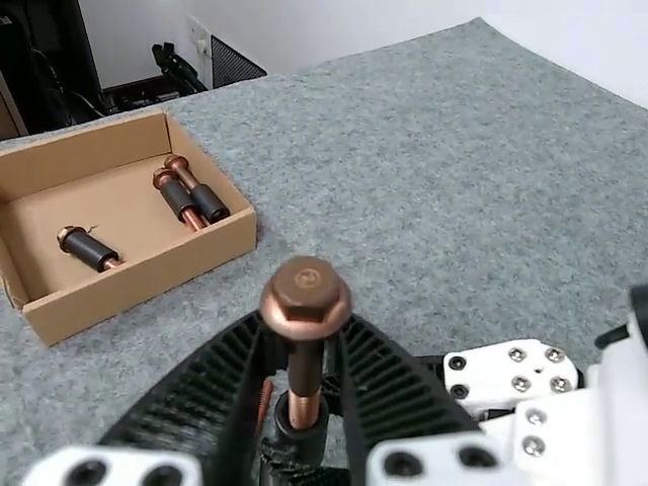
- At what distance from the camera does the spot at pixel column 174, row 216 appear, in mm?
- Roughly 372 mm
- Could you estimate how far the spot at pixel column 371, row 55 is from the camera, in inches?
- Roughly 23.4 in
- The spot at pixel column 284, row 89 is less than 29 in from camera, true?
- Yes
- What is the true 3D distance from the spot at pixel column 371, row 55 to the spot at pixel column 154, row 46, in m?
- Roughly 1.178 m
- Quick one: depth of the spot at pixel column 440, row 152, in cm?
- Roughly 44.8 cm
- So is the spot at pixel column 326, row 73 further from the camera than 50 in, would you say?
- No
